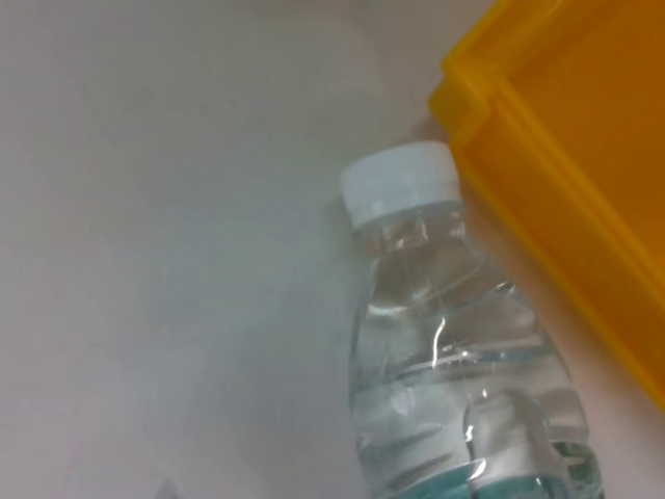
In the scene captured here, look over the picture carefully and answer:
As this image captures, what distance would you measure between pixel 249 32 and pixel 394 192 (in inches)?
2.95

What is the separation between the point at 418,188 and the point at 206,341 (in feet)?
0.253

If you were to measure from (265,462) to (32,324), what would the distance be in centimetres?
7.8

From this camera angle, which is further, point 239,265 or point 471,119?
point 239,265

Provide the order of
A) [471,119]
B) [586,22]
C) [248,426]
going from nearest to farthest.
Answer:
[471,119] < [248,426] < [586,22]

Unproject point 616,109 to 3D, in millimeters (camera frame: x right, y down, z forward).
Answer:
(94, -48, 217)

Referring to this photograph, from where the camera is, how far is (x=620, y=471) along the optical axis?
20.3 centimetres

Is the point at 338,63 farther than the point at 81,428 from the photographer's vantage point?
Yes

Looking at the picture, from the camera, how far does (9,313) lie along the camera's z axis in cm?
18.1

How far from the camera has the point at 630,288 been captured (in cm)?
15.9

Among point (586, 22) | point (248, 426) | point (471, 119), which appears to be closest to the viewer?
point (471, 119)

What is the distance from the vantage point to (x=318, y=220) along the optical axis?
0.650 ft

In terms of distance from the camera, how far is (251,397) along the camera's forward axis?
0.617 feet

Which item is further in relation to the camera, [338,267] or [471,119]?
[338,267]

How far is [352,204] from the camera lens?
0.592ft

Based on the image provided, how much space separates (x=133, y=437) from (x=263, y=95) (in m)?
0.110

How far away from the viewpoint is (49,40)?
7.58 inches

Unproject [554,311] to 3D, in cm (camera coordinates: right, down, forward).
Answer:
(7.0, 2.0, 20.6)

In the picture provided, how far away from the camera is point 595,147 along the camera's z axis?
214 millimetres

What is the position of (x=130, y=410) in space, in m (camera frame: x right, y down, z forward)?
(-0.060, 0.046, 0.182)

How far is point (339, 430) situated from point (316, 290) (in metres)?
0.043

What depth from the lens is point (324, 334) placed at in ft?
0.636

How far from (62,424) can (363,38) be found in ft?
0.490
